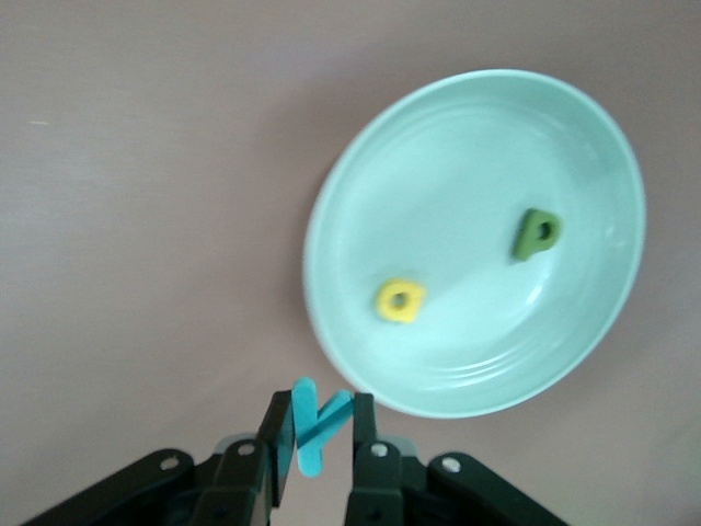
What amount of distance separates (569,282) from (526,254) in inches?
1.58

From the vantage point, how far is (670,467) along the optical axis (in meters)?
0.350

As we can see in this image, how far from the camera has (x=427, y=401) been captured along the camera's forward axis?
0.870 feet

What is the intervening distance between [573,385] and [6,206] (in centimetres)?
36.4

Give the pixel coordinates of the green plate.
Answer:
[471,143]

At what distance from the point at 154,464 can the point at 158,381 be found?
6.14 inches

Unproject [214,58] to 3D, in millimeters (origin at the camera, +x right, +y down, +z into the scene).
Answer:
(-67, -100, 204)

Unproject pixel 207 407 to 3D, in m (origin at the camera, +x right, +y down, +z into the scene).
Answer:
(-0.090, 0.087, 0.259)

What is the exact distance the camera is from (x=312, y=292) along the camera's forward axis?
0.219 m

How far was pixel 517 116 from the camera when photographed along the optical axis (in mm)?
229

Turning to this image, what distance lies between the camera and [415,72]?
0.728 feet

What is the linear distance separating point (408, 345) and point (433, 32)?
0.579ft

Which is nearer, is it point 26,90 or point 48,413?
point 26,90

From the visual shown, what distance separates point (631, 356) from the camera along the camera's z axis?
306 millimetres

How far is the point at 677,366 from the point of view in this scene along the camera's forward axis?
12.48 inches

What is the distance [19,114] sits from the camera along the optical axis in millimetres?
197

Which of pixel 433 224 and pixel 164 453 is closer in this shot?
pixel 164 453

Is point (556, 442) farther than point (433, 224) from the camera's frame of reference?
Yes
